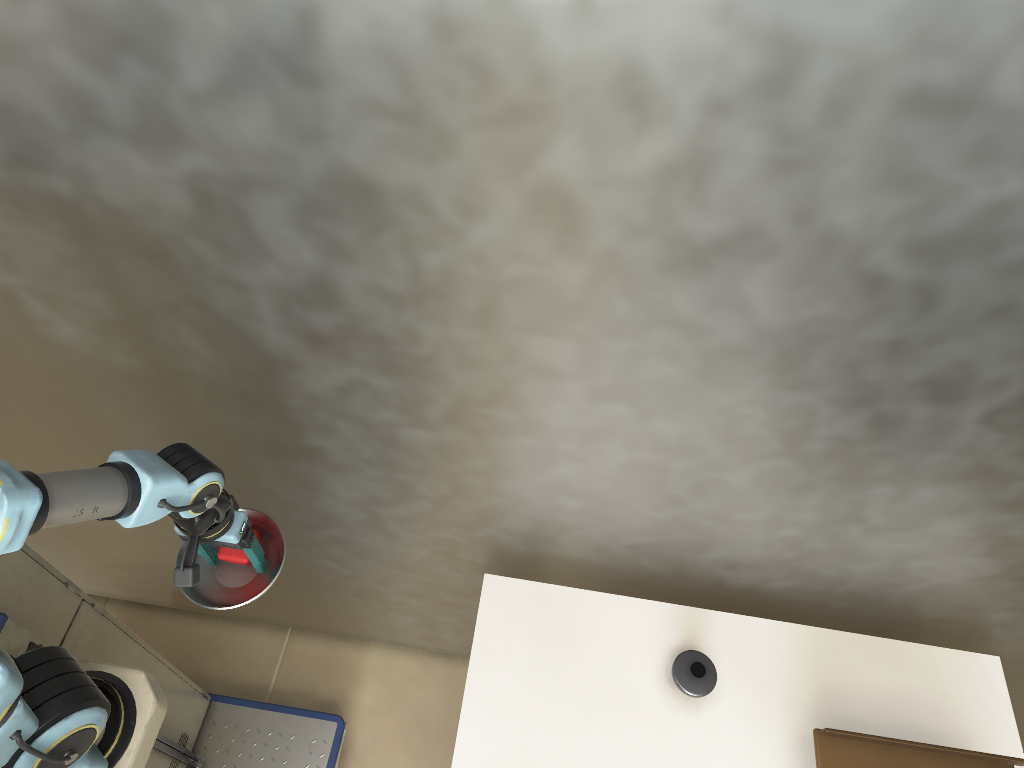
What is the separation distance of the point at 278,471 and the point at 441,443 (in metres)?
0.35

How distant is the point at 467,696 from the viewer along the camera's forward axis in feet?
3.98

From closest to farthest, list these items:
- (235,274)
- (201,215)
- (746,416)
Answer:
(201,215) < (235,274) < (746,416)

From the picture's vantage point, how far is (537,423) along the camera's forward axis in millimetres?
1032

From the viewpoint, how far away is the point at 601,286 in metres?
0.79

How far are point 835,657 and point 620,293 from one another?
0.90 meters

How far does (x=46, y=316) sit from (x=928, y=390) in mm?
1148

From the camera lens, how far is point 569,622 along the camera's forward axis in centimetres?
129.6

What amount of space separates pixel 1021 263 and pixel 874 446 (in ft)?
1.11

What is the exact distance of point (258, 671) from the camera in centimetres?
201.1

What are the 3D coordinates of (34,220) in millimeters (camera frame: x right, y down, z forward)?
(-555, -190, 836)

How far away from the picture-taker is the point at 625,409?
97.3 cm

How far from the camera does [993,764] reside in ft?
3.59

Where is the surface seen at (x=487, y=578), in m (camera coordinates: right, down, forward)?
(-0.045, 0.361, 1.333)

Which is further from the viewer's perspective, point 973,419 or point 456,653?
point 456,653

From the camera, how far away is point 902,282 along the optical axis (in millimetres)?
727

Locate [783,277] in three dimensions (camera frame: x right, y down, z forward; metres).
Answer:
(0.281, -0.110, 0.744)

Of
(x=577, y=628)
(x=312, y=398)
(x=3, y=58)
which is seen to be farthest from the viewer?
(x=577, y=628)

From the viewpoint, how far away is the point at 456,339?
0.90 metres

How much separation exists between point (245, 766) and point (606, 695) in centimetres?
102.8

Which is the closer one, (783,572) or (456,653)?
(783,572)

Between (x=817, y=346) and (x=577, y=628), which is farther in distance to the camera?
(x=577, y=628)

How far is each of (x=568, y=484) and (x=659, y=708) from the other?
423 mm
